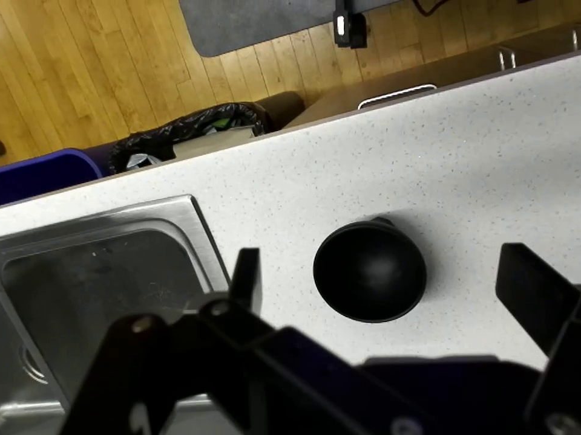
depth at the wooden floor located at column 105, row 73: 1.547 m.
blue bin position in the image: column 41, row 176
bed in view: N.
sensor-to-black bowl located at column 368, row 272 distance: 0.531 m.
